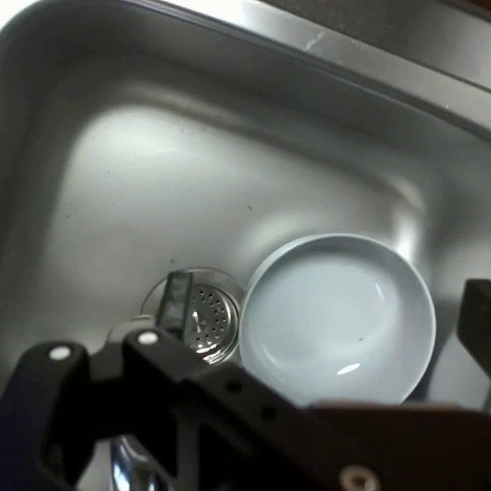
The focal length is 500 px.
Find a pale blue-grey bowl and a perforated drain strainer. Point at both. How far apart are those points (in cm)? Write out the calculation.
Pale blue-grey bowl: at (335, 321), depth ≈ 50.8 cm
Perforated drain strainer: at (211, 317), depth ≈ 49.0 cm
Gap across the image ≈ 12.6 cm
Depth gap = 50.8 − 49.0 = 1.8 cm
Distance = √(gap across the image² + depth gap²) = √(12.6² + 1.8²) = 12.7 cm
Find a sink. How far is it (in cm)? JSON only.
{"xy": [348, 57], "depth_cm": 33.3}
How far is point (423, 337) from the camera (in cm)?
46.2
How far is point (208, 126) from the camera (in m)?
0.465
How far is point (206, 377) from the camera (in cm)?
9.4
